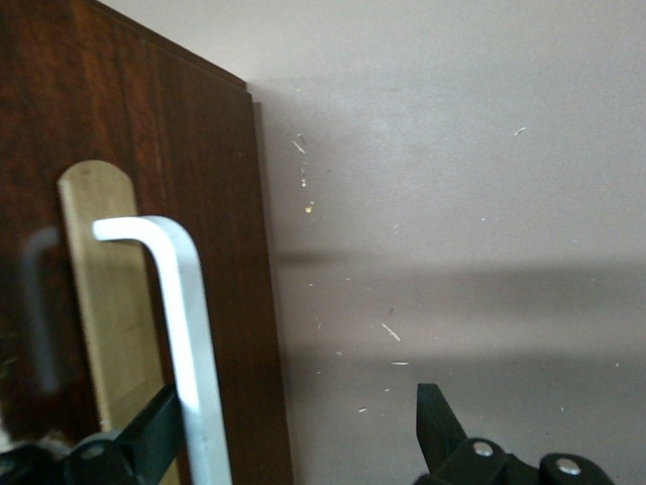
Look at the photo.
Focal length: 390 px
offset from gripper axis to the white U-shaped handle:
Left 4 cm, up 7 cm
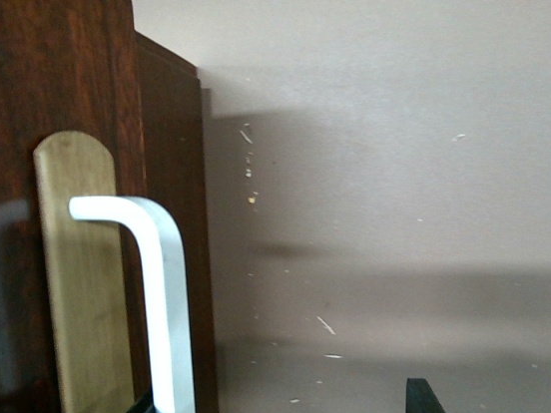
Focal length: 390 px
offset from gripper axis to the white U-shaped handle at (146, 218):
Left 4 cm, up 7 cm
